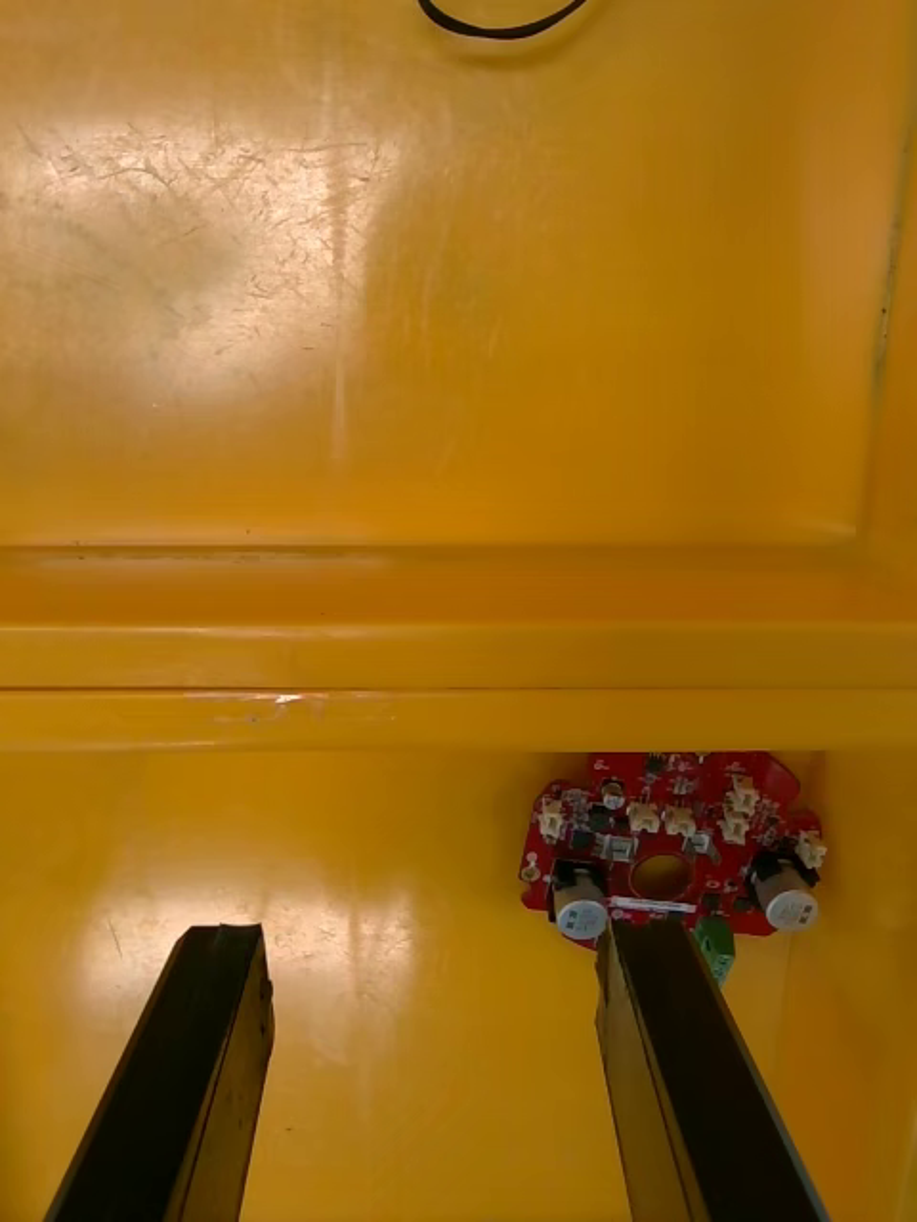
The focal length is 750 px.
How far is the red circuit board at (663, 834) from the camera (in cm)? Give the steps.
Physical size ≈ 8.8 cm
Opposite edges: (532, 821), (821, 850)
Apparent size = √((821 − 532)² + (850 − 821)²) = 290 px
Distance from the camera = focal length × physical size ÷ apparent size = 750 × 8.8 ÷ 290 = 22.8 cm
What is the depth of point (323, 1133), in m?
0.275
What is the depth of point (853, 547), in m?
0.219
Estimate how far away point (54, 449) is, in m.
0.216
